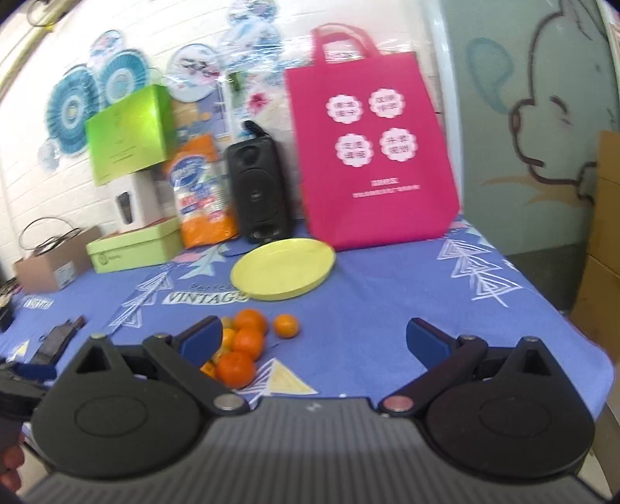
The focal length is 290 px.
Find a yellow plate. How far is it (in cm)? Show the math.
Position in the image: (281, 270)
Opposite edges: (231, 280), (334, 259)
Size in pixels = √((334 − 231)² + (280 − 259)²) = 105 px
Real size ≈ 18.5 cm
Distance = focal length × real size / size in pixels = 290 × 18.5 / 105 = 51.1 cm
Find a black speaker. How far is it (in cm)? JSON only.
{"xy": [255, 167], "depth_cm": 60.0}
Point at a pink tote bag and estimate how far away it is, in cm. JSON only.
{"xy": [378, 182], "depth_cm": 54.1}
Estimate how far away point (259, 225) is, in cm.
64.3
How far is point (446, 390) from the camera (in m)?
0.06
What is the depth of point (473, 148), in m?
0.66
